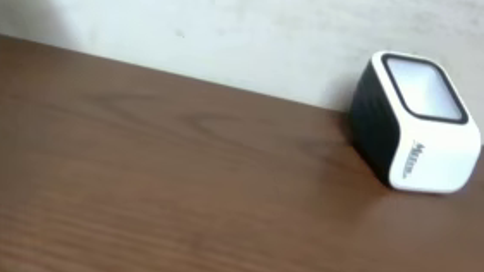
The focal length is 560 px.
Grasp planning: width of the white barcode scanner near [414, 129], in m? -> 0.12 meters
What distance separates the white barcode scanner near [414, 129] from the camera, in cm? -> 48 centimeters
